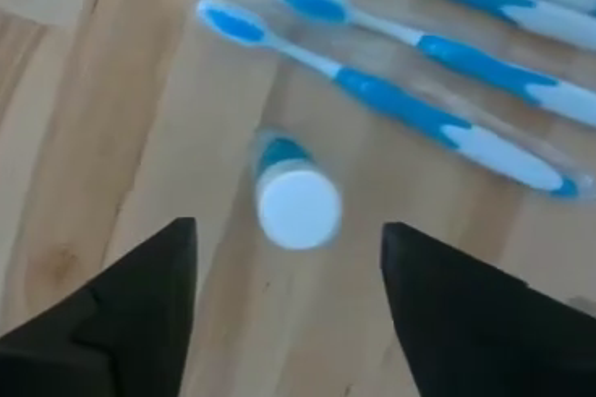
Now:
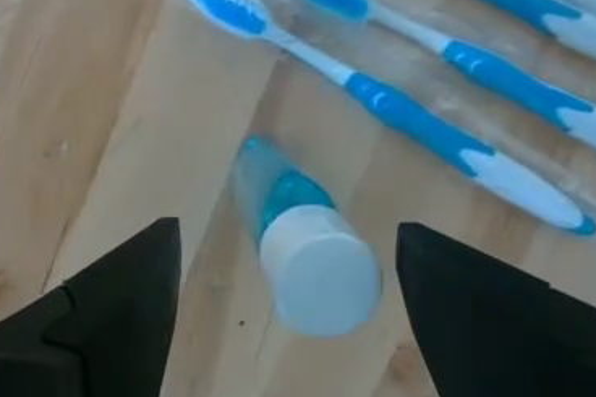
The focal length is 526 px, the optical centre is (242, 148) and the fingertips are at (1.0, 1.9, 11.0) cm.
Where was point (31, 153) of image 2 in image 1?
[91, 146]
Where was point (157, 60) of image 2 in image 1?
[182, 70]
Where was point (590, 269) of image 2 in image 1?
[579, 228]
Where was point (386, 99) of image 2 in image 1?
[371, 87]
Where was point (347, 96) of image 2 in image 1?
[338, 87]
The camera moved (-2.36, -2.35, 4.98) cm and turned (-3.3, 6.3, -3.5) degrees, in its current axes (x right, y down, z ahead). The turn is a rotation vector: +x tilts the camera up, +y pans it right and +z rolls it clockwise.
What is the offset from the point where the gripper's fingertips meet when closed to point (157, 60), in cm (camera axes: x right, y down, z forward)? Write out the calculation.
In image 1: (182, 70)
Lens distortion: small
Corrected for the turn = (182, 70) rotated by (3.3, -6.3, 3.5) degrees = (127, 32)
Disparity in x = 127 - 157 = -30 px
Pixels from centre = 127 - 242 = -115 px
Depth = (focal length · move right - pixels from centre · move ahead) / disparity = (526 · (-2.36) - (-115) · 4.98) / (-30) = (-1241.36 - (-572.7)) / (-30) = -668.66 / (-30) = 22.3 cm
Right of the camera = (x - centre x) · depth / focal length = (157 - 242) · 22.3 / 526 = -3.6 cm
Down from the camera = (y - centre y) · depth / focal length = (60 - 148) · 22.3 / 526 = -3.7 cm
From the fingertips = (right, down, depth) - fingertips = (-3.6, -3.7, 22.3) - (1.0, 1.9, 11.0) = (-4.6, -5.6, 11.3) cm
Would closing now pinch that exact spot? no
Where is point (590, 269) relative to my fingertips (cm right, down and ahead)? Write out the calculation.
In image 1: (579, 228)
Lens distortion: small
Corrected for the turn = (579, 228) rotated by (3.3, -6.3, 3.5) degrees = (496, 211)
Disparity in x = 496 - 590 = -94 px
Pixels from centre = 496 - 242 = 254 px
Depth = (focal length · move right - pixels from centre · move ahead) / disparity = (526 · (-2.36) - 254 · 4.98) / (-94) = (-1241.36 - 1264.92) / (-94) = -2506.28 / (-94) = 26.7 cm
Right of the camera ≈ 17.9 cm
Down from the camera ≈ 6.2 cm
From the fingertips = (right, down, depth) - fingertips = (17.9, 6.2, 26.7) - (1.0, 1.9, 11.0) = (16.9, 4.3, 15.7) cm
Would closing now pinch that exact spot? no
